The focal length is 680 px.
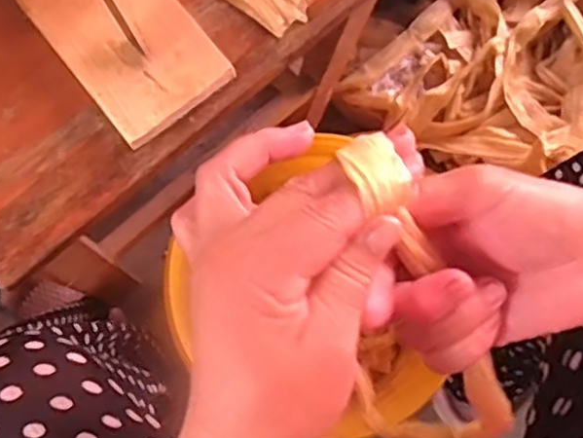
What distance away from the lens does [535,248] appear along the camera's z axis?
29.5 centimetres

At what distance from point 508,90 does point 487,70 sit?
0.104 feet

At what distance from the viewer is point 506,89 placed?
752 mm

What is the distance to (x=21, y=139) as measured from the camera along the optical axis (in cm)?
39.3

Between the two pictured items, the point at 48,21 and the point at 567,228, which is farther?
the point at 48,21

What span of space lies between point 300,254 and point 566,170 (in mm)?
362

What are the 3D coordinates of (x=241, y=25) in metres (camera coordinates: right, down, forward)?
(-0.031, -0.120, 0.415)

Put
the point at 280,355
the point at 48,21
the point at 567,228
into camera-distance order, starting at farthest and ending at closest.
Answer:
the point at 48,21 → the point at 567,228 → the point at 280,355

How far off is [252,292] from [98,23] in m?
0.227

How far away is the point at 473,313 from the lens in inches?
11.88

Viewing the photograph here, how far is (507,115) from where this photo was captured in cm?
75.6

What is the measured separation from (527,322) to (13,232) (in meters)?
0.273

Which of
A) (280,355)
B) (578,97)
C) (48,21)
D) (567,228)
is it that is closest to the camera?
(280,355)

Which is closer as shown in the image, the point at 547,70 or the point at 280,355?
the point at 280,355

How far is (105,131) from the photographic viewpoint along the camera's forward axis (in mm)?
392

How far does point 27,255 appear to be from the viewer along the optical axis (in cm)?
38.1

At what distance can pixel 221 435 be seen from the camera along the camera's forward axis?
0.251 m

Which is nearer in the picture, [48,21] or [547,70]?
[48,21]

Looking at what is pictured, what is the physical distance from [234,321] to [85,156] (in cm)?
19.2

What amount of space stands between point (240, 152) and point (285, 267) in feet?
0.196

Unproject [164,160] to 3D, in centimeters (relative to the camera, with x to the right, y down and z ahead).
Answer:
(-7.5, -3.5, 39.5)

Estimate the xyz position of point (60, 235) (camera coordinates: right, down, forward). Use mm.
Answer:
(-131, 9, 382)

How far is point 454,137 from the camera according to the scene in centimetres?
77.3
